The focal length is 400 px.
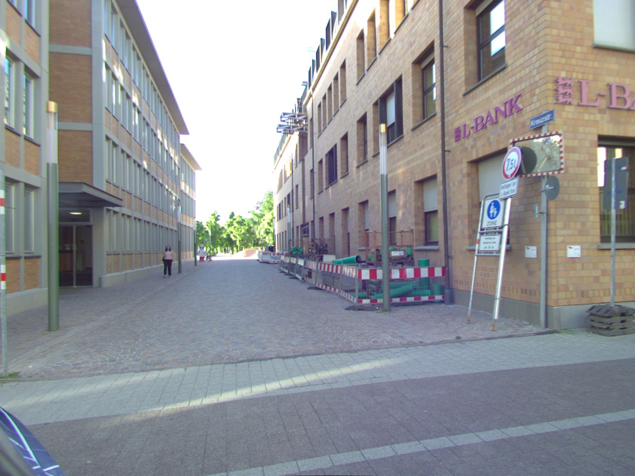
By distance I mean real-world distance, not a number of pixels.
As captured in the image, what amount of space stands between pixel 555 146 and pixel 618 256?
251cm

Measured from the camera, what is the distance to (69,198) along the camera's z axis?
14774 mm

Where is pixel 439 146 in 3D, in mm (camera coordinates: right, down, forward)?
(3401, -2470, 10889)

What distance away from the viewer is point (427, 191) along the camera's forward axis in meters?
12.3

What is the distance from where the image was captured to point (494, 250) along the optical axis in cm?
741

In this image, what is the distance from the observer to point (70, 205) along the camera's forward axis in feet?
54.0

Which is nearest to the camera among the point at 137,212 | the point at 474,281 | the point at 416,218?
the point at 474,281

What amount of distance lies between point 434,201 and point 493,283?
3.89 metres

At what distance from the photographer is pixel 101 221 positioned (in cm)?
1742

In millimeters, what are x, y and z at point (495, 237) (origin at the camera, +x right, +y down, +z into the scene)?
(3407, -18, 7457)

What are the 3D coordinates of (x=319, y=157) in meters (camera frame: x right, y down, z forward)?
(0.19, -5.27, 26.59)

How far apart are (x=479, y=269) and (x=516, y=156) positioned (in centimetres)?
309

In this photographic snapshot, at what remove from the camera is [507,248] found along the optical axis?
23.2 ft

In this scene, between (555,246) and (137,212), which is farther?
(137,212)

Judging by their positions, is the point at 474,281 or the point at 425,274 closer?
the point at 474,281

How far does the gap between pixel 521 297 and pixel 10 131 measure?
1292 cm

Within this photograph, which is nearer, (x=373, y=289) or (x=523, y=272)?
(x=523, y=272)

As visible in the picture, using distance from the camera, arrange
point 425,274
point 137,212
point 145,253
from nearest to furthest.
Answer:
point 425,274 < point 137,212 < point 145,253

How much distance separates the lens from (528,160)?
701 centimetres

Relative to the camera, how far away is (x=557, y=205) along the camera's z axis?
6.94 metres

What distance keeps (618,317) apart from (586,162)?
8.93 ft

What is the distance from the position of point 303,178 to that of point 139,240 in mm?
14296

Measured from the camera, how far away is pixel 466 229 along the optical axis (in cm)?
969
